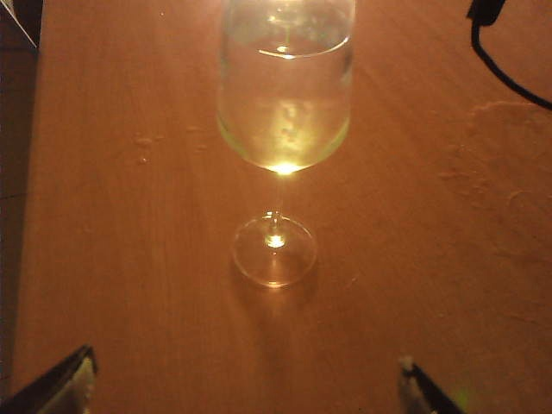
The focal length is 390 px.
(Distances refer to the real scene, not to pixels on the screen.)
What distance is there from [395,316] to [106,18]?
568 millimetres

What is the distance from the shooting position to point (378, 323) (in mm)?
302

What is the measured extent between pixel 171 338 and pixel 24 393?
22.4 cm

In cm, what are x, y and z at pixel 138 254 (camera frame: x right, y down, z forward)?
(-12.3, 4.0, 33.3)

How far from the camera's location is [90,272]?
32.1 centimetres

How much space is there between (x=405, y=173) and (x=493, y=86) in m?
0.212

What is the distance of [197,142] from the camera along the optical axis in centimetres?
42.0

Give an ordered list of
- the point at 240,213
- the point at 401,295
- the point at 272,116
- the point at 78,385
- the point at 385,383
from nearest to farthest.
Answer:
the point at 78,385 → the point at 272,116 → the point at 385,383 → the point at 401,295 → the point at 240,213

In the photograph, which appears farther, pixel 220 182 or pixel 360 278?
pixel 220 182

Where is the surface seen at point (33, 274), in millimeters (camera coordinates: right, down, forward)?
(-202, 54, 318)

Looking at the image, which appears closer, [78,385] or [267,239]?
[78,385]

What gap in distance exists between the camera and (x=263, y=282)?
0.320 m

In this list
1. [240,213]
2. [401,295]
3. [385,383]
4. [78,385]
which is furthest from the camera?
[240,213]

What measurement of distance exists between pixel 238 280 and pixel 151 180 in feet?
0.467

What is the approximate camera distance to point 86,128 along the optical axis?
0.427m

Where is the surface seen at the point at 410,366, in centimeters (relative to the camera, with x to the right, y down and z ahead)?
(9.2, 11.4, 28.3)

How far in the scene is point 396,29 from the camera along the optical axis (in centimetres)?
58.5

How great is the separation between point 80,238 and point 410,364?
0.941ft

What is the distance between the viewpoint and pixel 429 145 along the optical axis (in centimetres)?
43.1

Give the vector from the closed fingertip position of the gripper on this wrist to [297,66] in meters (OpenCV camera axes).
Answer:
(0.016, -0.101, 0.080)

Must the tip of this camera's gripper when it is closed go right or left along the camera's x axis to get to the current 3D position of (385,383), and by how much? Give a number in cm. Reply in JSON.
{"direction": "right", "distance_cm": 8.1}

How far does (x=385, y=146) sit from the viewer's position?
42.8cm

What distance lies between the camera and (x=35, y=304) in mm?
303

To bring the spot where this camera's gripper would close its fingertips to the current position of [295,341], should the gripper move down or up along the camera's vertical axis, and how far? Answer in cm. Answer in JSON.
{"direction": "down", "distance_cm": 6.2}

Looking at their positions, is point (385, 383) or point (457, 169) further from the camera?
point (457, 169)

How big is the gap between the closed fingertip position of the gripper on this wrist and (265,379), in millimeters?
197

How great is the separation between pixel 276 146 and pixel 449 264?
0.215 meters
